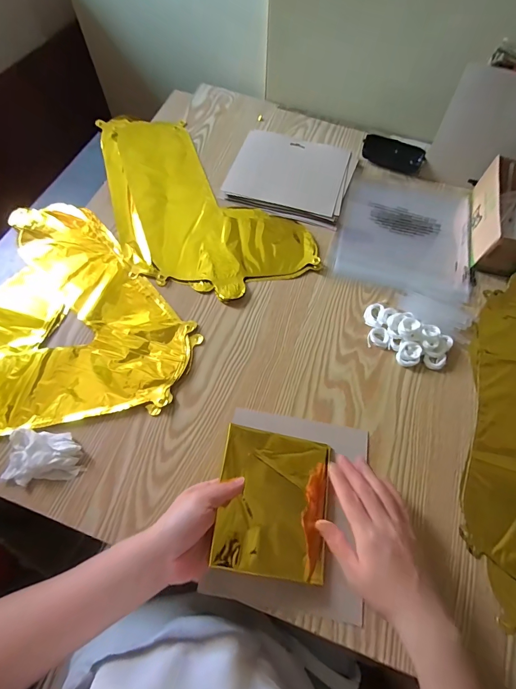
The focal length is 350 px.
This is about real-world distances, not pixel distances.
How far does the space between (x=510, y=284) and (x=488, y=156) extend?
24.8cm

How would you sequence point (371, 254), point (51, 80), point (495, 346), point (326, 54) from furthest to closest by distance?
point (51, 80)
point (326, 54)
point (371, 254)
point (495, 346)

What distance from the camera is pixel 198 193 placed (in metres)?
0.602

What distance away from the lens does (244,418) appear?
42.8 centimetres

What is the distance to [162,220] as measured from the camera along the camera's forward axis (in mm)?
568

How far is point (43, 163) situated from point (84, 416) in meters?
1.073

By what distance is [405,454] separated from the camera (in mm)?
416

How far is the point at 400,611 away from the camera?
295 millimetres

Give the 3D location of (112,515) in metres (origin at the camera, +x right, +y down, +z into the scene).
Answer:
(-0.159, 0.186, 0.378)

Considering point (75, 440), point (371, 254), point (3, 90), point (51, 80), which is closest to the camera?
point (75, 440)

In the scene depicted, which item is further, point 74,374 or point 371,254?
point 371,254

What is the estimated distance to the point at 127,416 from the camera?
42.6 cm

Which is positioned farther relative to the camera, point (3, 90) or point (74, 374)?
point (3, 90)

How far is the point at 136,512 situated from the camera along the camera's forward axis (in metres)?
0.380

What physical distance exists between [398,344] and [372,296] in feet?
0.279

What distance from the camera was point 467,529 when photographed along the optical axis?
1.255 ft

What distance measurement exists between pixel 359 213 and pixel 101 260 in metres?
0.428

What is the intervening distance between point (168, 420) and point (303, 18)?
69.5cm

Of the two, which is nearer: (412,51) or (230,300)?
(230,300)

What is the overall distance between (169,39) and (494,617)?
1.412 meters

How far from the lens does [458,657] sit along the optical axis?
0.922 feet

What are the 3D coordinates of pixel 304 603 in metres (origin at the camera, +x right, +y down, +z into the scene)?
(0.047, 0.260, 0.347)

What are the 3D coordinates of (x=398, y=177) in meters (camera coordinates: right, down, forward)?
(0.265, -0.313, 0.651)
